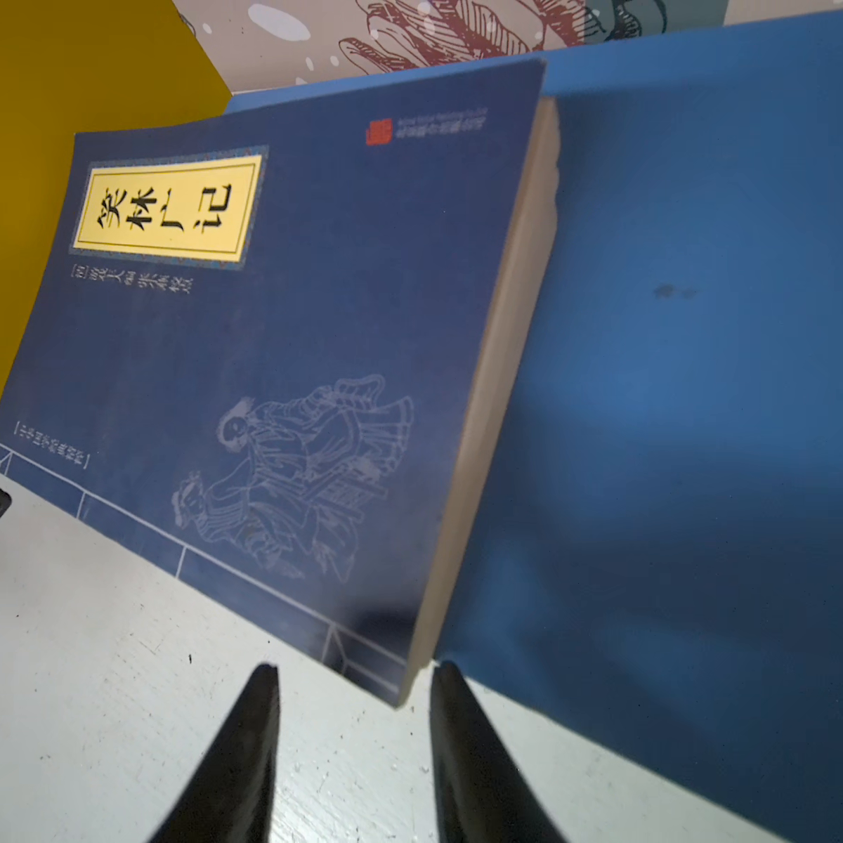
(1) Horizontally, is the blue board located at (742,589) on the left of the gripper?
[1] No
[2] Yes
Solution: [1] No
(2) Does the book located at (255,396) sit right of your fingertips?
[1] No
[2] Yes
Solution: [1] No
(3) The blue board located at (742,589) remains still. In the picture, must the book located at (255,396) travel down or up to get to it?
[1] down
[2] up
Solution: [1] down
